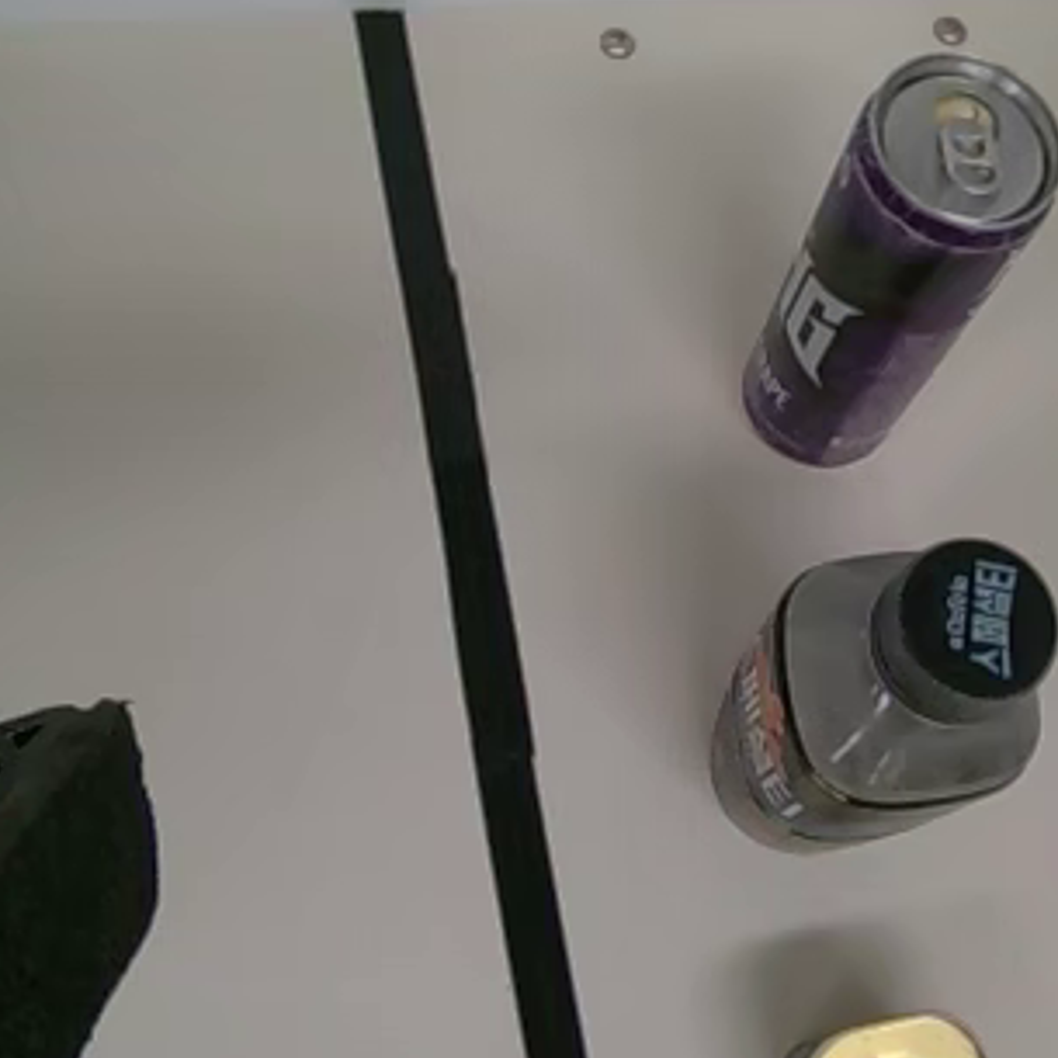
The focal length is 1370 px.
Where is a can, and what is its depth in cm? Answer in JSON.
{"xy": [955, 157], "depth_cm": 35.8}
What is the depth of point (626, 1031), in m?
0.425
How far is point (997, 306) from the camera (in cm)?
52.7
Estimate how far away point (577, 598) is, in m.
0.462
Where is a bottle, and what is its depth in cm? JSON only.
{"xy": [875, 712], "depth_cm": 32.6}
